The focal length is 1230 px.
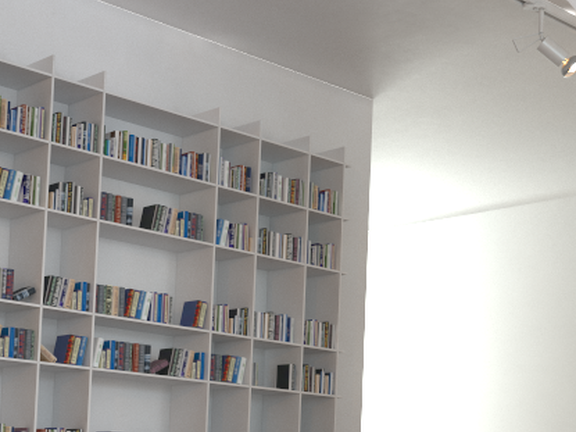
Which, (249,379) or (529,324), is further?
(529,324)

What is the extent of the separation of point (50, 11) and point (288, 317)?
56.5 inches

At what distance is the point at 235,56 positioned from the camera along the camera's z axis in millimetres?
5191

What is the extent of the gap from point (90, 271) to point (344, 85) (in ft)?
5.65

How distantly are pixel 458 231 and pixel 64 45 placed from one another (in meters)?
3.66

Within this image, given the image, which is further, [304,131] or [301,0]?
[304,131]

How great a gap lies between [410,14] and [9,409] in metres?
2.06

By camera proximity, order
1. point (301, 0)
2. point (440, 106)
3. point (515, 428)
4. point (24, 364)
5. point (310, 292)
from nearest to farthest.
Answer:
point (24, 364), point (301, 0), point (310, 292), point (440, 106), point (515, 428)

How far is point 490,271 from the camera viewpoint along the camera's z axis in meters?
7.45

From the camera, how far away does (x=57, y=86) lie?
174 inches

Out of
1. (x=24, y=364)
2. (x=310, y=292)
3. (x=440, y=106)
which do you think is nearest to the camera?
(x=24, y=364)

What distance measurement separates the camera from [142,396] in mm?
4629

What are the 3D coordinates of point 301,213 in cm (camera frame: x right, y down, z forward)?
(6, -1, 505)

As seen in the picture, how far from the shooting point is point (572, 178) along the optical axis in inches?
271

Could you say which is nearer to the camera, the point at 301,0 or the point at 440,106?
the point at 301,0

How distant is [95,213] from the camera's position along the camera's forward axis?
4.36 meters

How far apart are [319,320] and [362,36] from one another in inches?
45.2

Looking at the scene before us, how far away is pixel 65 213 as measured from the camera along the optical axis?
14.0ft

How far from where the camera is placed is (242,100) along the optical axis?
518 centimetres

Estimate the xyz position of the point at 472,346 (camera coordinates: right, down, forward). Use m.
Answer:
(1.13, 0.79, 7.44)

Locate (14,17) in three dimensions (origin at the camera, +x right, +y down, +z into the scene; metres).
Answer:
(-0.95, -0.68, 4.51)

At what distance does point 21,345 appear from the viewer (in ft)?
13.4

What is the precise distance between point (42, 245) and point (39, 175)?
0.81 feet
